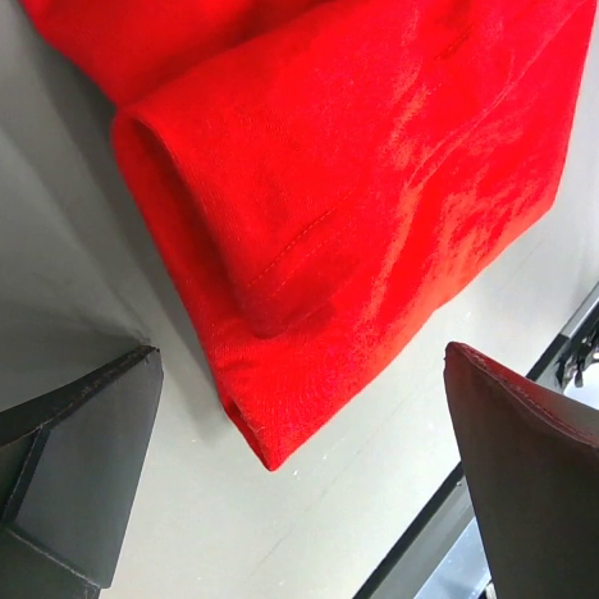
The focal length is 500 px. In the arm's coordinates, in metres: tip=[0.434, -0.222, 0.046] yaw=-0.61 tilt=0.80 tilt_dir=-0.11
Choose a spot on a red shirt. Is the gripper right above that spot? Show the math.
Red shirt: at (391, 164)
Where the gripper would land: (289, 350)
Offset right in the image ~ 0.029 m
Offset up in the image ~ 0.053 m
Image right, in the arm's axes = (cos(yaw), sin(yaw)) = (cos(-0.61), sin(-0.61)) = (0.820, -0.573)
Image up, in the arm's axes = (-sin(yaw), cos(yaw)) = (0.573, 0.820)
Move = offset right * image right + offset up * image up = 0.029 * (0.820, -0.573) + 0.053 * (0.573, 0.820) = (0.054, 0.027) m
New position = tip + move = (0.434, -0.222) + (0.054, 0.027) = (0.488, -0.195) m
Length of the move = sqrt(0.054**2 + 0.027**2) = 0.060 m
Lined up (within 0.02 m)? 0.060 >= 0.02, so no
